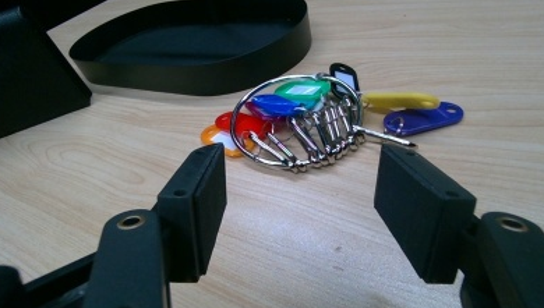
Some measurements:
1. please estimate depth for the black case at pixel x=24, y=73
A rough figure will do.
0.27 m
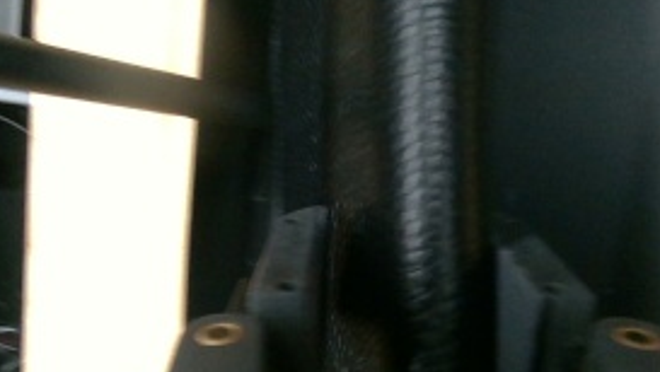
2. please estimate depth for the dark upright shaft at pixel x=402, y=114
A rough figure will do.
0.10 m
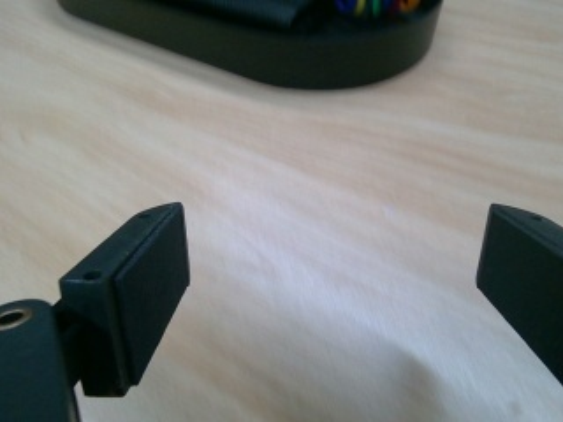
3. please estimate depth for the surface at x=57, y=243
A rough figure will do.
0.15 m
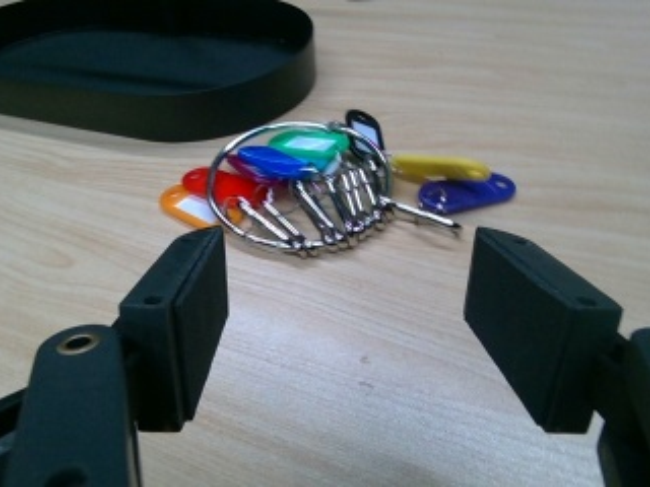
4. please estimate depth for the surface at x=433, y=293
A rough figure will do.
0.17 m
